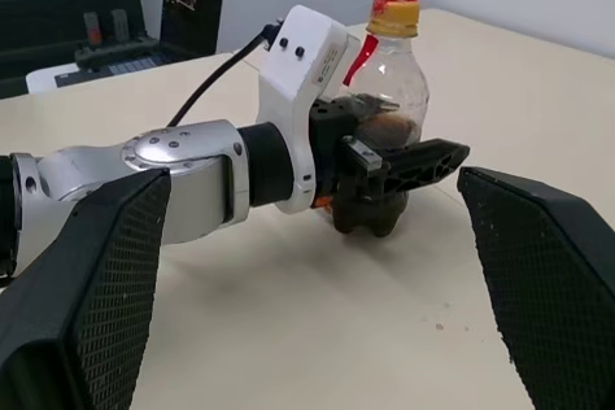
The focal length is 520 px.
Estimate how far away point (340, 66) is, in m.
0.262
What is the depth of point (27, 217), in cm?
22.1
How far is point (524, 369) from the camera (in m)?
0.081
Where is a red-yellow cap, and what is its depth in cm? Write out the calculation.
Pixel: (393, 14)
Endpoints: (370, 16), (418, 16)
Apparent size = 418 - 370 = 48 px
Physical size: about 2.9 cm
Depth = focal length * physical size / apparent size = 520 * 2.9 / 48 = 31.4 cm
